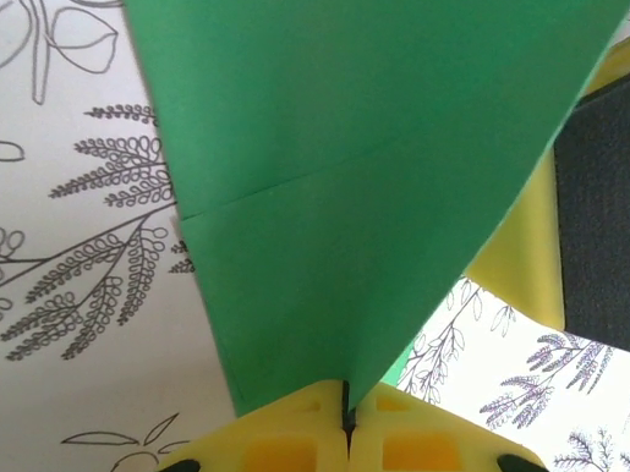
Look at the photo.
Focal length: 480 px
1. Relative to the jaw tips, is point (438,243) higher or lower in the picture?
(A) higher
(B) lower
A
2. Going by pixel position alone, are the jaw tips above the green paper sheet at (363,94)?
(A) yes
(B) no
B
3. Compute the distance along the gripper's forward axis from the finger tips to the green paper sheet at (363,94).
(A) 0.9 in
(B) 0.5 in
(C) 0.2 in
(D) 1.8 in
A
